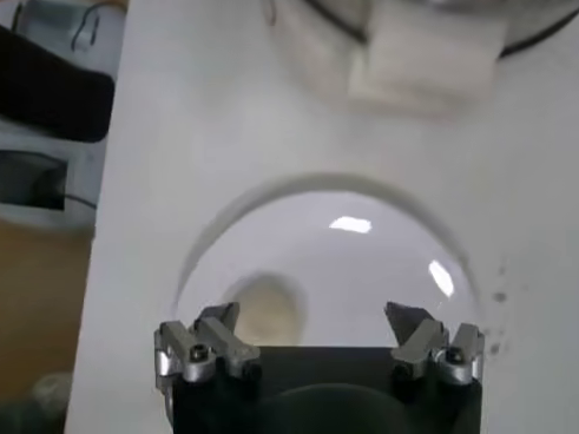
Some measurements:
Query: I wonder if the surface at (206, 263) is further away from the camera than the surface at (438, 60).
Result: Yes.
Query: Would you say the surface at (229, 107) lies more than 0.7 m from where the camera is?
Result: No.
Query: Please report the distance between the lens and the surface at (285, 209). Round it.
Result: 0.40 m.
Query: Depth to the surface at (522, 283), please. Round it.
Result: 0.42 m.
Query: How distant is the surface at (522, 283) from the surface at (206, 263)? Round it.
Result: 0.34 m.
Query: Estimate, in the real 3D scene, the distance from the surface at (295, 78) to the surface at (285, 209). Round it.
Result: 0.15 m.
